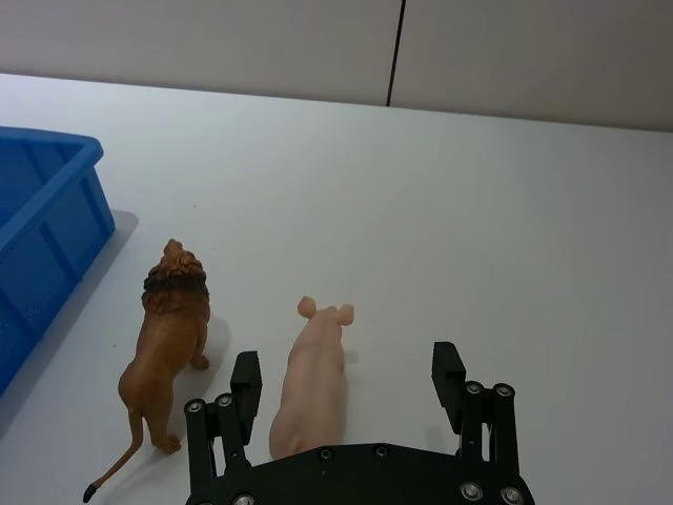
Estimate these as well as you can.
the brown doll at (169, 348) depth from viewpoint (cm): 20
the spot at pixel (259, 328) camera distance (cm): 27
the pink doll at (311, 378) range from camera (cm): 19
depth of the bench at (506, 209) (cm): 38
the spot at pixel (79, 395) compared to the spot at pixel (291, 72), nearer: spot at pixel (79, 395)
